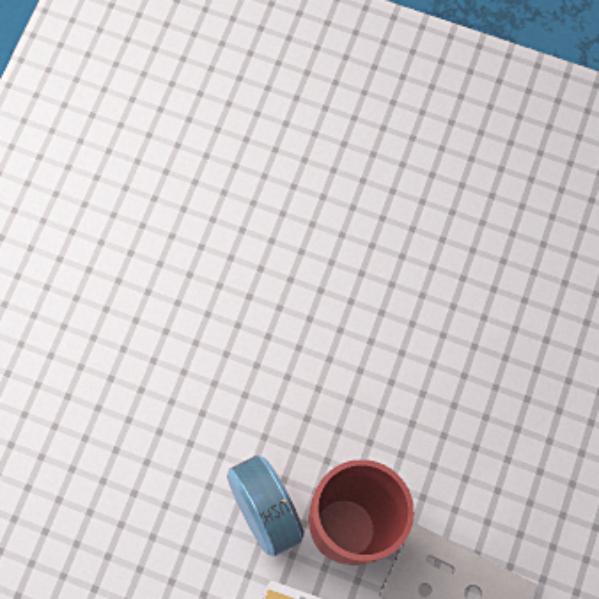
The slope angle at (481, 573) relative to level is 0°.
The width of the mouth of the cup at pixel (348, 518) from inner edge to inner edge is 7 centimeters.
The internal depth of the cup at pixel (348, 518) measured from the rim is 12 centimeters.
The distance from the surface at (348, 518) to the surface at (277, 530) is 10 centimeters.
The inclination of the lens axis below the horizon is 70°.
